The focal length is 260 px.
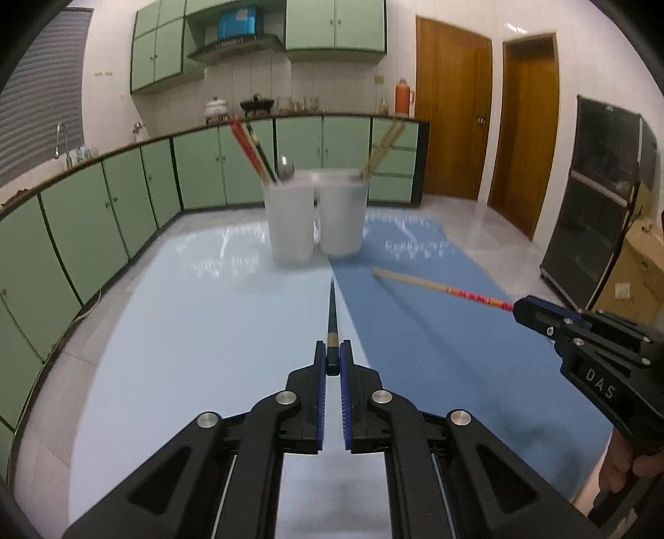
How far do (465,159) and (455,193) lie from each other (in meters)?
0.419

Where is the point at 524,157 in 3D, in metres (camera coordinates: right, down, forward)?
(1.914, -1.237, 1.751)

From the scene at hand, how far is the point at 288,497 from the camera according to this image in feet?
0.435

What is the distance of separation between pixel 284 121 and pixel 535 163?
7.418 feet

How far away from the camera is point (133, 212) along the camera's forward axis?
1.294 metres

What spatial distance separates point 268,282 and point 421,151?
1.911 metres

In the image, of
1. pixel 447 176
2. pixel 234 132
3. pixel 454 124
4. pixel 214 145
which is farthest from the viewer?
pixel 447 176

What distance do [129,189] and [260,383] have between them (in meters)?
1.769

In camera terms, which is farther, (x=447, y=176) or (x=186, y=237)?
(x=447, y=176)

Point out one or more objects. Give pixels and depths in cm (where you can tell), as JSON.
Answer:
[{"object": "light blue cloth", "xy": [187, 332], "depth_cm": 26.2}, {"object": "black chopstick", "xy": [332, 315]}, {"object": "white two-cup utensil holder", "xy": [293, 222], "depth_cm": 35.2}]

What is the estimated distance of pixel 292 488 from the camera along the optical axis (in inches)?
5.50

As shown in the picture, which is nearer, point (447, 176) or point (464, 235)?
point (464, 235)

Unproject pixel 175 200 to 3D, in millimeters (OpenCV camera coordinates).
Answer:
(-1379, -722, 1851)

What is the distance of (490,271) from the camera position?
4.305ft

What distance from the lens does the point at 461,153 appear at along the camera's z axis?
2.194 metres

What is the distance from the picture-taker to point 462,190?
2.445 meters

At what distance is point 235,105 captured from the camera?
1.888 m

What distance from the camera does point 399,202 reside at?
201.5 cm
